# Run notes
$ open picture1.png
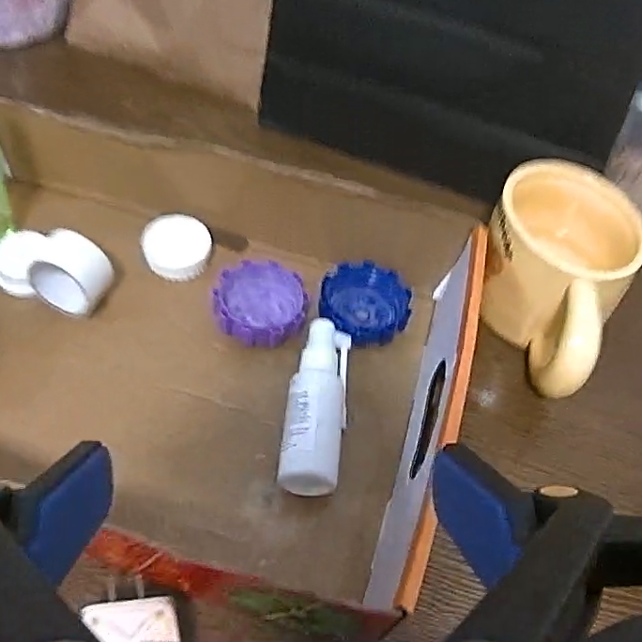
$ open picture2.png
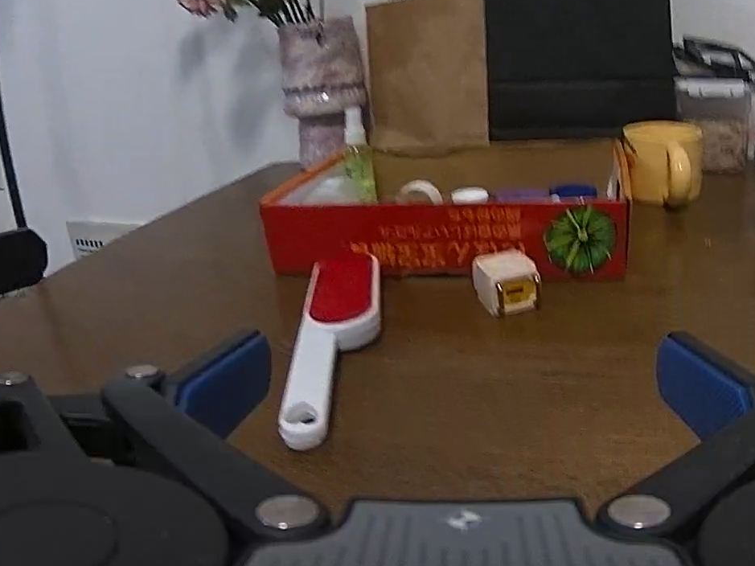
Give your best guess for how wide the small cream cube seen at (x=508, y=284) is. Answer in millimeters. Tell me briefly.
The small cream cube seen at (x=508, y=284) has a width of 51 millimetres.

